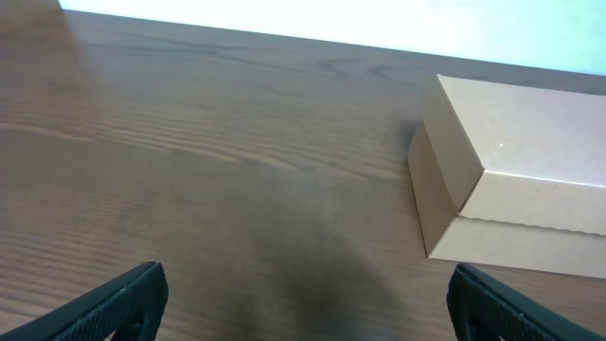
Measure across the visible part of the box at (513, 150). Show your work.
True size ≈ 15.6 cm
Edge pixels: (501, 264), (521, 87)
Size in pixels = sqrt((521 - 501)^2 + (264 - 87)^2) = 178 px
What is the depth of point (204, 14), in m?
0.57
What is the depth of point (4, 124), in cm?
34.3
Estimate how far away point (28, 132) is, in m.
0.34
